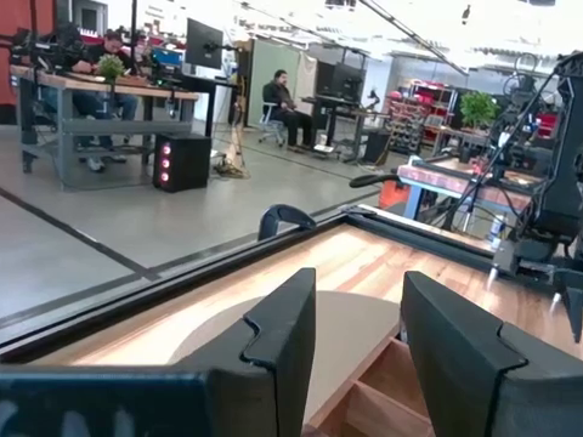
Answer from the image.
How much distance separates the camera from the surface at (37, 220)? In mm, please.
That's 2786 mm.

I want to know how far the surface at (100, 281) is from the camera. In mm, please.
Maybe 2174 mm.

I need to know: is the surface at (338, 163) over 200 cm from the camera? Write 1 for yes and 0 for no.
1

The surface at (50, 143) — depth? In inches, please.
Close to 144 in.

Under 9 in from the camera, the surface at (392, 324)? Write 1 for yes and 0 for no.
0

